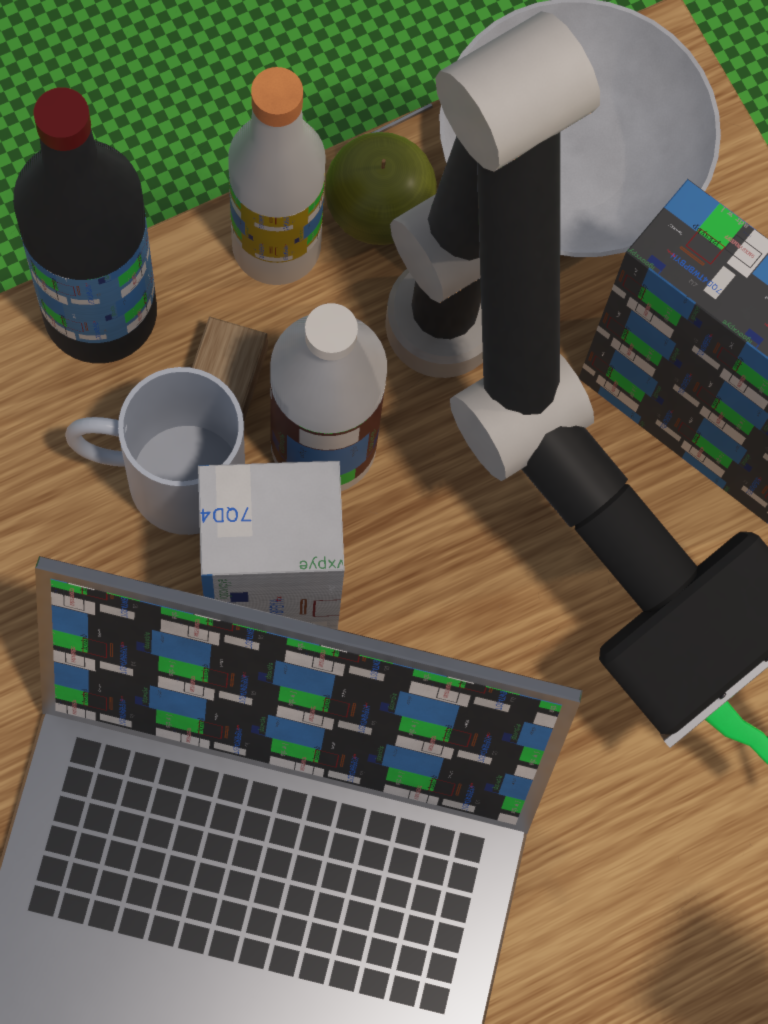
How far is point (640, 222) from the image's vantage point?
5.231ft

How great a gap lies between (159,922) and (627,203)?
1.879 ft

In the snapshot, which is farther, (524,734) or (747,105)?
(747,105)

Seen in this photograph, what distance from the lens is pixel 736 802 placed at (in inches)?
59.45

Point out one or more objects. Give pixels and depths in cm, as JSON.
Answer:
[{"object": "bottle", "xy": [327, 392], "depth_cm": 139.0}, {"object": "laptop", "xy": [261, 817], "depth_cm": 148.1}]

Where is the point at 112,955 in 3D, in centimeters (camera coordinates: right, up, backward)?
(-16.6, -27.1, -145.5)

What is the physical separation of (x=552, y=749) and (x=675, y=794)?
162 mm

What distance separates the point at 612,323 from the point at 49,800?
0.46 metres

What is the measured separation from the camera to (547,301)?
129.6cm

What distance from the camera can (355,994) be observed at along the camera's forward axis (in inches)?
57.27

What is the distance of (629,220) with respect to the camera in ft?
5.25

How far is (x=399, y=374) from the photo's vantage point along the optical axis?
1579mm

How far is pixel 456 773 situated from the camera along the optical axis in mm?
1435

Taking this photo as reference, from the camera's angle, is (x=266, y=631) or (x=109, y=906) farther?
(x=109, y=906)

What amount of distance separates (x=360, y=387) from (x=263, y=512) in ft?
0.31

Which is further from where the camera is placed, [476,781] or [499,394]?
[476,781]

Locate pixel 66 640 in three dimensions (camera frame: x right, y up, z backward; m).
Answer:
(-0.187, -0.075, -1.398)

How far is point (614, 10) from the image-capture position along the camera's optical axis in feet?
5.26
